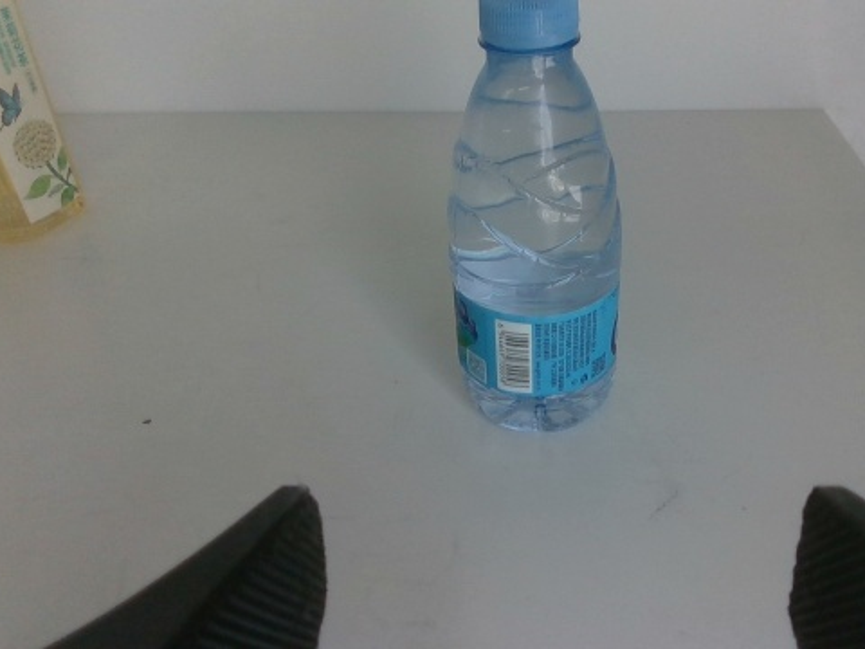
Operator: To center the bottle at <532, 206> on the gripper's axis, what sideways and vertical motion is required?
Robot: Left 0.1 cm, up 1.7 cm
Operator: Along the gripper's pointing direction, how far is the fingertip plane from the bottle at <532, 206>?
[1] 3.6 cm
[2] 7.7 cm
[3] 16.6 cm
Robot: 3
